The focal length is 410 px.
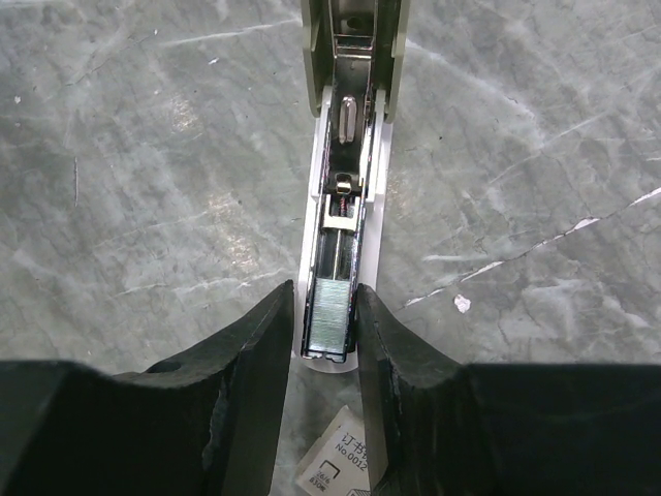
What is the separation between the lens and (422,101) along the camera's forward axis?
0.163 m

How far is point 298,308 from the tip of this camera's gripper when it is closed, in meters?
0.016

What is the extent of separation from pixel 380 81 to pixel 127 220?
118mm

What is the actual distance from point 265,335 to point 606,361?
0.133 meters

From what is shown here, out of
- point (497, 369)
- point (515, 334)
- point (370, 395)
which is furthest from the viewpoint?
point (515, 334)

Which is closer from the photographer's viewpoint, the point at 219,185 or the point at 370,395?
the point at 370,395

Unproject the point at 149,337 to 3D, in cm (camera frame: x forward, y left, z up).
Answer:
(16.8, 7.8, -3.8)

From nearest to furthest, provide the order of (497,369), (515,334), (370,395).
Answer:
(497,369) → (370,395) → (515,334)

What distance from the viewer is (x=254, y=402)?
0.087m

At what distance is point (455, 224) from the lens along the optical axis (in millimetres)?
160

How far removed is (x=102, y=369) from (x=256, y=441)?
0.369 feet

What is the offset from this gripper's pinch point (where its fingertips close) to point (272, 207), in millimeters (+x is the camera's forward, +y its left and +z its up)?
(17, 21, 34)

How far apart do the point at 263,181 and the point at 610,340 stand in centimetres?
14.9

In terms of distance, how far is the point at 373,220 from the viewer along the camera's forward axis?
16.2 centimetres

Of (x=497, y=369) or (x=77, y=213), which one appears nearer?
(x=497, y=369)

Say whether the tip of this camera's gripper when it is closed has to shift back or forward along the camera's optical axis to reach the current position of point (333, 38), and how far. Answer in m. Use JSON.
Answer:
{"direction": "back", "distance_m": 0.023}

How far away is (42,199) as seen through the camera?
174mm

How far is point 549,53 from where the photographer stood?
16.0 centimetres

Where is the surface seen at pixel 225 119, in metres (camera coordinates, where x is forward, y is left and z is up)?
(0.169, 0.047, 0.053)

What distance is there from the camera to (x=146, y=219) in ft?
0.558

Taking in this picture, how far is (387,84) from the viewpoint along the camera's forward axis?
13.0 cm

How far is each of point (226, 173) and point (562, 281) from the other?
14.0 cm

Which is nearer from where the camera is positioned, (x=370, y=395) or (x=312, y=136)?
(x=370, y=395)

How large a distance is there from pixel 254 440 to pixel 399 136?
0.122 metres

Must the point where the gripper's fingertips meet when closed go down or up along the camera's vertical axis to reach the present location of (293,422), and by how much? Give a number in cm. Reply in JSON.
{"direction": "down", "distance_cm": 5.2}

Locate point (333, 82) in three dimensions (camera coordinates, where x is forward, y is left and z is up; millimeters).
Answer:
(134, 2, 54)

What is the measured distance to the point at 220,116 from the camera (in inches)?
6.67
